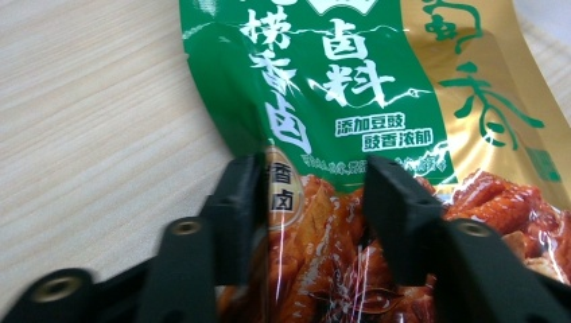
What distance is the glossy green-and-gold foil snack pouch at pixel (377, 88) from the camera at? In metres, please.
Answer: 0.125 m.
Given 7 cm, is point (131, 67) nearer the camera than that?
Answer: No.
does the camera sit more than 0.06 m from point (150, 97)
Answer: Yes.
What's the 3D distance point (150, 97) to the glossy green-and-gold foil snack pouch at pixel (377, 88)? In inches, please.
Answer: 4.0 in.
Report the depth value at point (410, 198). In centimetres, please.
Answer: 7.0 cm.
